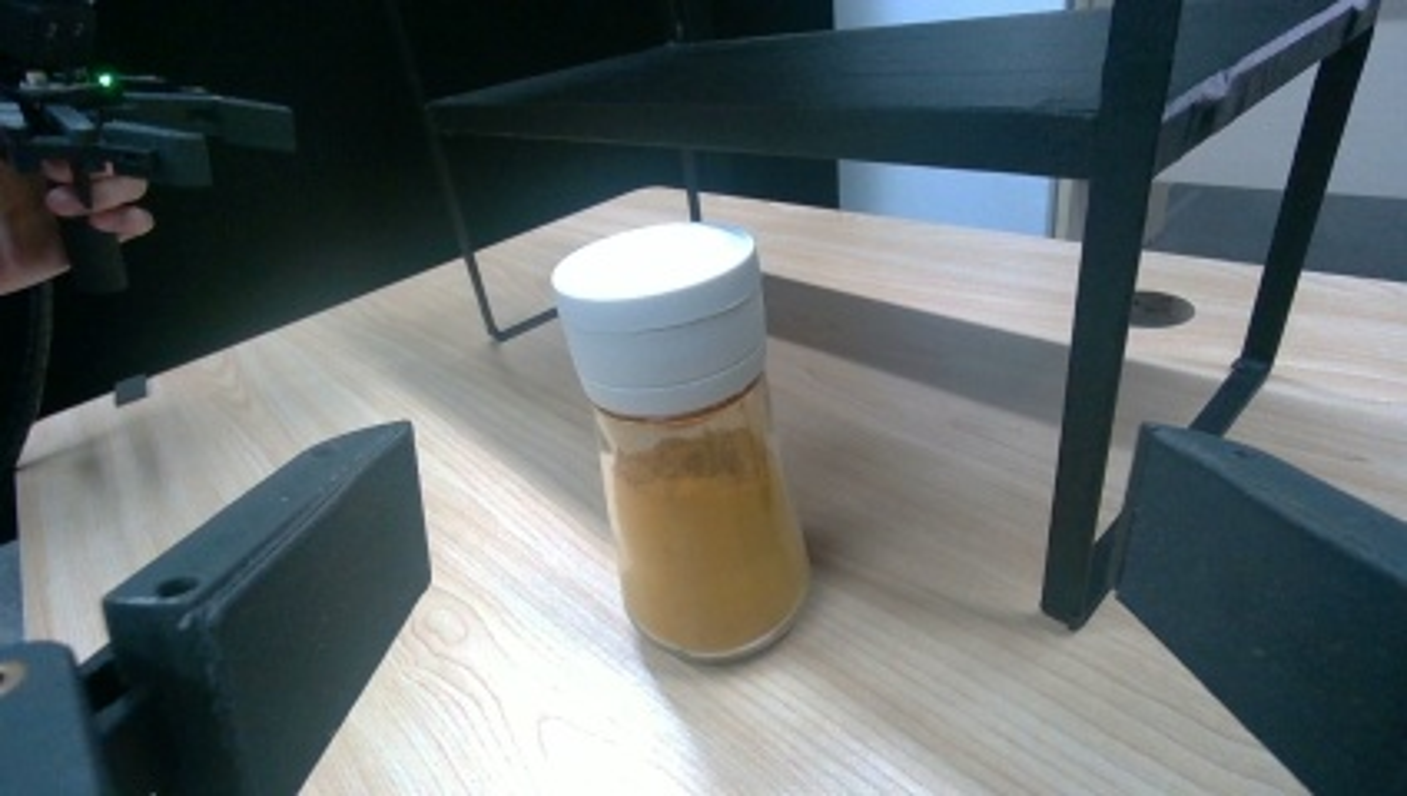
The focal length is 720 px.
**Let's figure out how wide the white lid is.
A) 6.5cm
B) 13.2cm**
A)

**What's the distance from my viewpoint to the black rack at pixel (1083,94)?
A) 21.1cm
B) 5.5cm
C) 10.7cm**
A)

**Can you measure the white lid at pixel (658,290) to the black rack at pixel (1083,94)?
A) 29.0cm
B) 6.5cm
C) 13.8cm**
C)

